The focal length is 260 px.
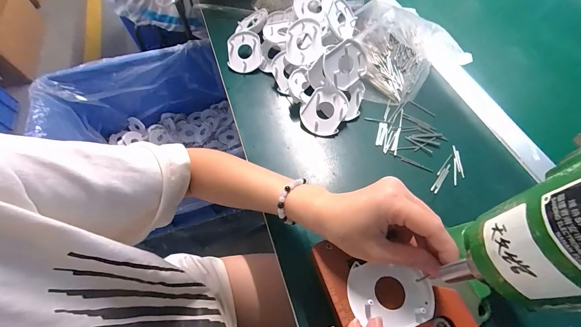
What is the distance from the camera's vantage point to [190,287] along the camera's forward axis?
1.124 feet

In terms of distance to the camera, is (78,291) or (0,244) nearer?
(0,244)

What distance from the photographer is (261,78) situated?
45.0 centimetres

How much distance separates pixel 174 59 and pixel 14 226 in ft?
2.256

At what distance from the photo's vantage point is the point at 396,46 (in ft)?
1.563

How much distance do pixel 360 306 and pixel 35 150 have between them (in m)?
0.277

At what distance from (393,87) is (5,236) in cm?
46.8

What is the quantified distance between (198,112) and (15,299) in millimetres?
804

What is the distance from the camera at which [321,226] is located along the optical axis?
22.5 centimetres

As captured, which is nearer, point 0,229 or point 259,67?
point 0,229

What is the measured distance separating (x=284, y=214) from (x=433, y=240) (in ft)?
0.408

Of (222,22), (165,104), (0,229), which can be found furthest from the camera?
(165,104)

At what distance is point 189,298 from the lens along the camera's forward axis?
35.4cm

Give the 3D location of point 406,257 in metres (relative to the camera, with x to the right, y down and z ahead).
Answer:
(0.088, 0.071, 0.199)

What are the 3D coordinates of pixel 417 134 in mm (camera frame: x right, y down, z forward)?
(184, -42, 382)

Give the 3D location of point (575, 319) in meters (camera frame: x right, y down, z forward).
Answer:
(0.289, 0.158, 0.267)

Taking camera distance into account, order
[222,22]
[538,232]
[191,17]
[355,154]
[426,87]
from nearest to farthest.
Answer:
[538,232], [355,154], [426,87], [222,22], [191,17]

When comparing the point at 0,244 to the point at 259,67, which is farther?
the point at 259,67

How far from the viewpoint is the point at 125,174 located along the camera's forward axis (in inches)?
9.57

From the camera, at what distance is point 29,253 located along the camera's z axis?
18.1cm

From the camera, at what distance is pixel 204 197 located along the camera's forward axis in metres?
0.333

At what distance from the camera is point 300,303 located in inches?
11.45

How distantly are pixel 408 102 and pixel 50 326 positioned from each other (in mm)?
464
